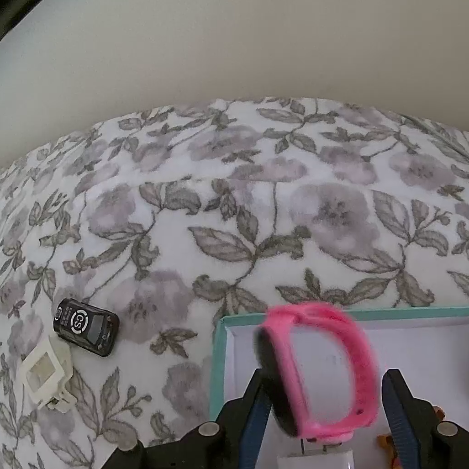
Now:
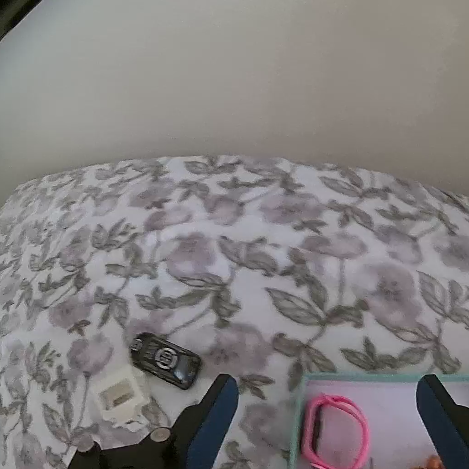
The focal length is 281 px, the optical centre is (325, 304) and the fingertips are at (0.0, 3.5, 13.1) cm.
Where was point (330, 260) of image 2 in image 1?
[261, 186]
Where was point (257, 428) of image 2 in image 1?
[181, 394]
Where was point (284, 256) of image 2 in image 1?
[207, 189]
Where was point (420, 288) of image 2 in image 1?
[375, 208]
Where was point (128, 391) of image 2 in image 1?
[50, 367]
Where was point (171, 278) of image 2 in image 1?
[94, 236]
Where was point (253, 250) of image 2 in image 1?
[174, 188]
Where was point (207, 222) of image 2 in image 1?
[132, 172]
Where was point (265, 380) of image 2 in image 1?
[187, 334]
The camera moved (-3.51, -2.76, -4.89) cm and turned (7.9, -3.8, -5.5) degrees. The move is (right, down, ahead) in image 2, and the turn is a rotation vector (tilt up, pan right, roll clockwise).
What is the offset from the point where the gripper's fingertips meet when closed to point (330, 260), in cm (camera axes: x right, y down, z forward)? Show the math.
Same point in image 1: (261, 186)
Lens distortion: too large to triangulate
Depth ≈ 27.4 cm
Right of the camera = (x − centre x) × depth ÷ focal length = (330 − 325) × 27.4 ÷ 281 = 0.5 cm
Down from the camera = (y − centre y) × depth ÷ focal length = (260 − 304) × 27.4 ÷ 281 = -4.3 cm
Offset = (right, down, depth) − fingertips = (0.5, -4.3, 27.4) − (0.0, 3.5, 13.1) = (0.5, -7.8, 14.3) cm
Between the fingers? no
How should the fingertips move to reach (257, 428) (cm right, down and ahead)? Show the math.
Same point in image 1: (181, 394)
Lens distortion: too large to triangulate
Depth ≈ 20.7 cm
Right of the camera ≈ -5.5 cm
Down from the camera ≈ 10.0 cm
Offset = (right, down, depth) − fingertips = (-5.5, 10.0, 20.7) − (0.0, 3.5, 13.1) = (-5.5, 6.5, 7.6) cm
Between the fingers? no
